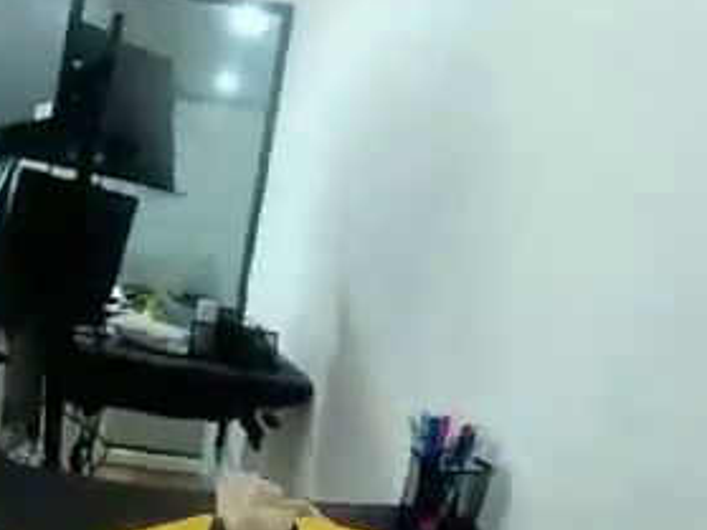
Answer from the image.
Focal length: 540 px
- Could you estimate how far the point at (333, 57) is from the camera? Use a full sentence.
- The depth of the point at (333, 57) is 1.60m.
- What distance is there between the point at (624, 503) and the point at (305, 427)? Use a full sentence.
- The direct distance between the point at (624, 503) and the point at (305, 427) works out to 1.00m.
- The point at (639, 199) or the point at (153, 26), farther from camera? Use a full sentence.
- Between the point at (639, 199) and the point at (153, 26), the one lying at greater depth is the point at (153, 26).
- Please tell me the depth of the point at (624, 503) as seen from the camera. Use a full sentence.
- The point at (624, 503) is at a depth of 0.39m.
- What depth does the camera see the point at (543, 130) at? Use a full sentence.
- The camera depth at the point at (543, 130) is 0.60m.
- Is the point at (262, 183) less than 6m from the camera?
- Yes
- How much distance lies between the point at (262, 183) and the point at (333, 57), point to point? Use a full sentence.
- The real-world distance between the point at (262, 183) and the point at (333, 57) is approximately 0.99m.
- Say the depth of the point at (305, 427). Use a full sentence.
- Relative to the camera, the point at (305, 427) sits at a depth of 1.30m.
